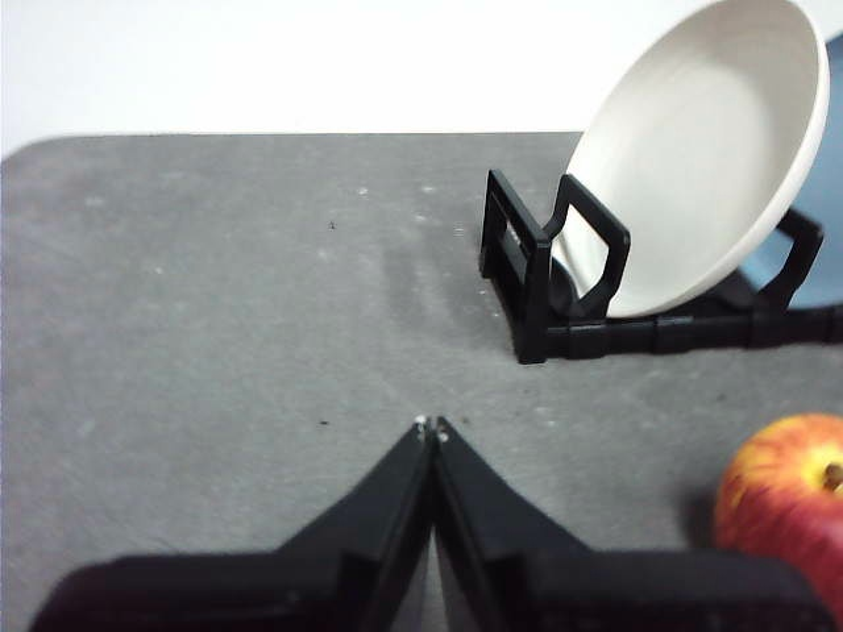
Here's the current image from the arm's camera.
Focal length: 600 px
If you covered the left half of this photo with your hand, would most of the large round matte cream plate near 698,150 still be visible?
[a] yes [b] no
a
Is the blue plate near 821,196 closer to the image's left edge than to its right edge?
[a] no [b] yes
a
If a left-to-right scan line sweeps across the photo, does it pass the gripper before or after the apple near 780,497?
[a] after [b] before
b
